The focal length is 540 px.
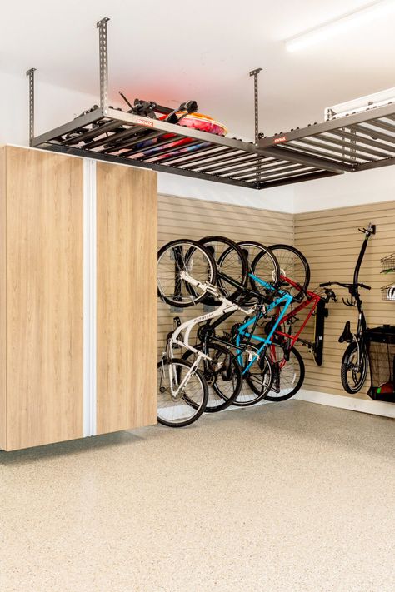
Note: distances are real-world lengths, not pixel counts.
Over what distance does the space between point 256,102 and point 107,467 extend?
333 centimetres

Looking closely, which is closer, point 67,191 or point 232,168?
point 67,191

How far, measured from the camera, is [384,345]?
5809mm

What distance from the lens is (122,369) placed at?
4.63m

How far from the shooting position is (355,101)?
3779mm

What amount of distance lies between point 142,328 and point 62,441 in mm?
1210

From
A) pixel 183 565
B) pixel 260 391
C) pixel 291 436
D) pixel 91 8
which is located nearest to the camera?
pixel 183 565

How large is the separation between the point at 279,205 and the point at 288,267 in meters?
0.83

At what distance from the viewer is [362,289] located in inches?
248

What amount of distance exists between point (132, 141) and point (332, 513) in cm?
309

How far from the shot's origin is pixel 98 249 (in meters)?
4.45

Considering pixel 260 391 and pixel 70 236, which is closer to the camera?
pixel 70 236

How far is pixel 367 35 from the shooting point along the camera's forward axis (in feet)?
12.9

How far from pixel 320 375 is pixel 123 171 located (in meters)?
3.70

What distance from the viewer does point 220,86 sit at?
4922 millimetres

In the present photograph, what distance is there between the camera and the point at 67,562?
8.70 ft

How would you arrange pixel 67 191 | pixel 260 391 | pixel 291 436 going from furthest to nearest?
1. pixel 260 391
2. pixel 291 436
3. pixel 67 191

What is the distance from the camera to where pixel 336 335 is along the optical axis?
6586mm

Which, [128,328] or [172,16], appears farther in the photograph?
[128,328]

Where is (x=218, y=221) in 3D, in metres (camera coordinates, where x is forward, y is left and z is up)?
(6.34, -0.25, 0.88)

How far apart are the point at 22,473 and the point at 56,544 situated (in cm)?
127

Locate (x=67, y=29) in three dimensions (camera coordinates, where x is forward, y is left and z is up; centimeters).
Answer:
(386, 93, 192)

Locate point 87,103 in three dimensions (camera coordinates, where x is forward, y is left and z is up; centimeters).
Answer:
(514, 106, 184)
